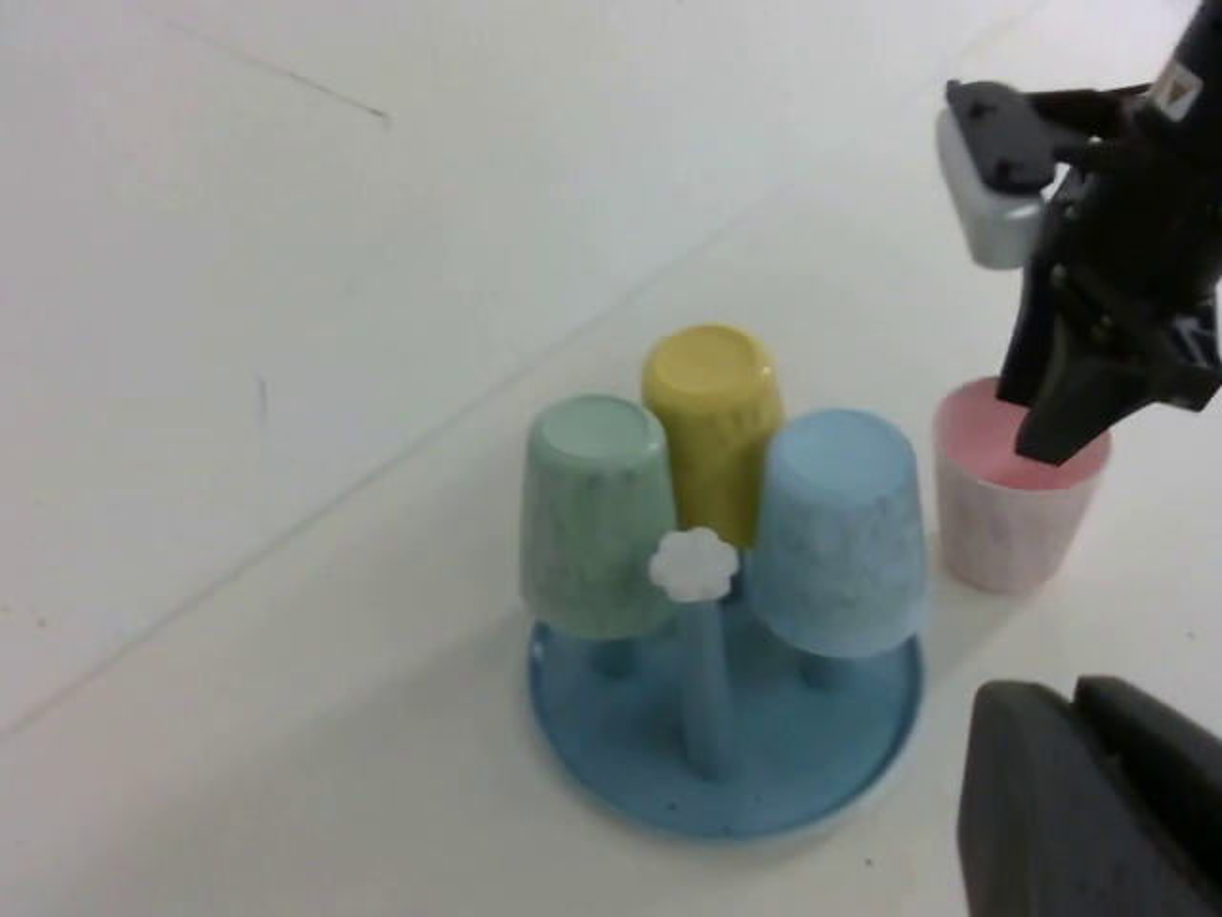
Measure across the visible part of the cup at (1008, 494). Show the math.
Real size ~ 7.2 cm
Endpoints: (936, 459), (1078, 529)
Apparent size = sqrt((1078 - 936)**2 + (529 - 459)**2) = 158 px
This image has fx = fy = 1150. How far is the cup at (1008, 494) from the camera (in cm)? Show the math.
Depth = focal length * real size / apparent size = 1150 * 7.2 / 158 = 52.4 cm
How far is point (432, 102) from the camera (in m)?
0.62
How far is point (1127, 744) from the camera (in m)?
0.10
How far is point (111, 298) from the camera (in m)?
0.53
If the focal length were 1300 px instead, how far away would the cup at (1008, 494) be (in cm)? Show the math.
Depth = focal length * real size / apparent size = 1300 * 7.2 / 158 = 59.2 cm
